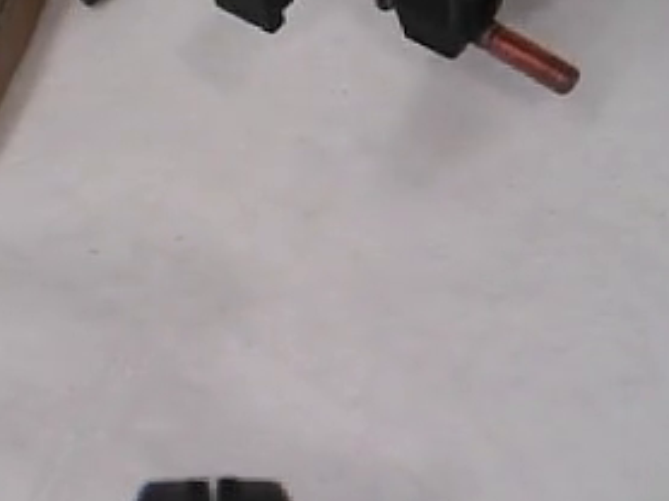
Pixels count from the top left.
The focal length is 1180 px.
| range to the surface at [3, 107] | 17 in. |
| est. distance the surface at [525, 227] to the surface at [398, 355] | 2 in. |
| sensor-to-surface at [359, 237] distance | 15 in. |
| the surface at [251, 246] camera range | 15 in. |
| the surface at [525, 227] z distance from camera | 15 in. |
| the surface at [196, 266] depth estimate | 15 in. |
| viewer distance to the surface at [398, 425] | 14 in. |
